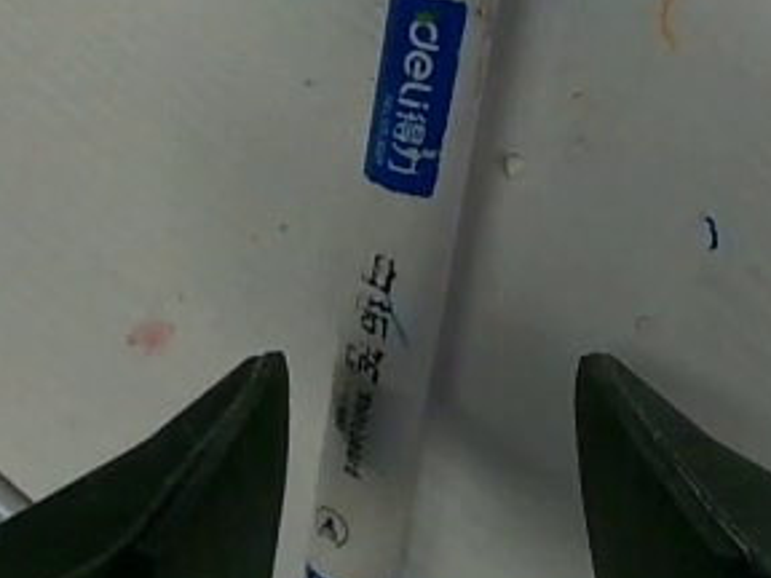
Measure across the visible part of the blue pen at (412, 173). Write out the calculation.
Physical size: about 1.5 cm
Endpoints: (362, 164), (467, 183)
Size in pixels = sqrt((467 - 362)^2 + (183 - 164)^2) = 107 px
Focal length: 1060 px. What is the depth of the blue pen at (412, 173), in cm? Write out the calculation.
Distance = focal length * physical size / size in pixels = 1060 * 1.5 / 107 = 14.9 cm
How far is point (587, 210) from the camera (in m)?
0.155
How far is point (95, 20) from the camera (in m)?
0.165
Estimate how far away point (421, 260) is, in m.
0.152
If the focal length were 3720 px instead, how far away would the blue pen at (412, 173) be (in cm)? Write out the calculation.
Distance = focal length * physical size / size in pixels = 3720 * 1.5 / 107 = 52.1 cm
